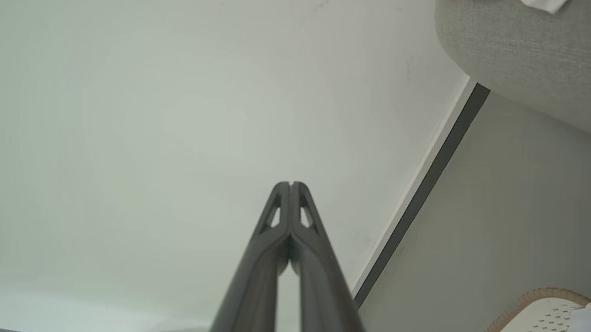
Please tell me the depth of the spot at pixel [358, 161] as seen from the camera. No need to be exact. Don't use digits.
seventy-one centimetres
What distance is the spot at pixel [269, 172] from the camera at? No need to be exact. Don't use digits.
seventy-one centimetres
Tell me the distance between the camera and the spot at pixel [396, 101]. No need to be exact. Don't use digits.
sixty-four centimetres
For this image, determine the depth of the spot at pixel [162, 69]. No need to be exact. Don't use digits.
fifty-eight centimetres
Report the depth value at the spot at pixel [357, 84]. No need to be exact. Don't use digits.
sixty-two centimetres
